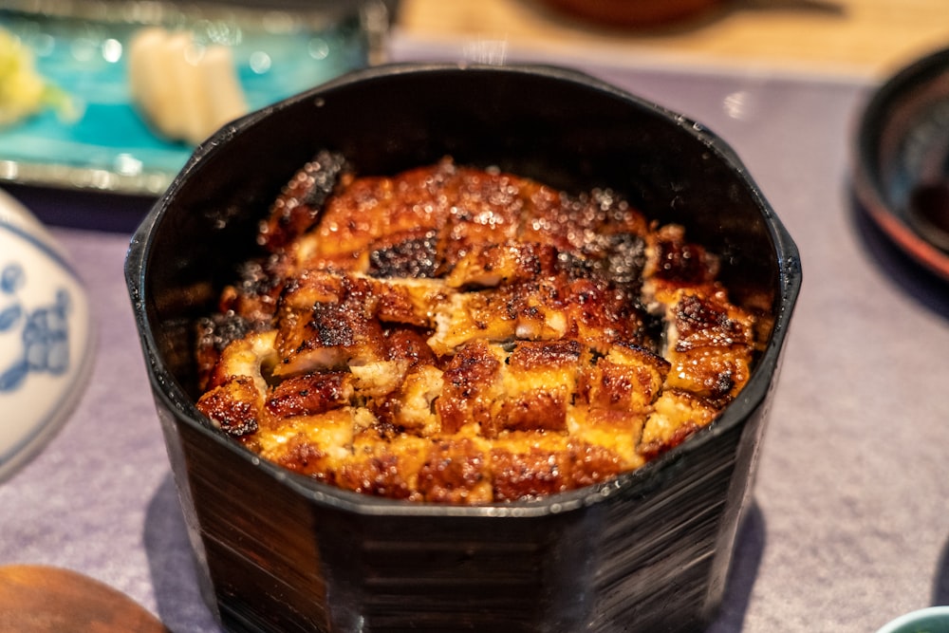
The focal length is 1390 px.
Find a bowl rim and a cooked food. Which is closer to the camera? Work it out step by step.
Bowl rim: at (495, 508), depth ≈ 27.7 cm
Cooked food: at (468, 337), depth ≈ 33.8 cm
Depths: 27.7 < 33.8
Closer: bowl rim
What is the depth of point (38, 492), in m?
0.382
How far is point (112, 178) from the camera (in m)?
0.453
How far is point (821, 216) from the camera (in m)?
0.482
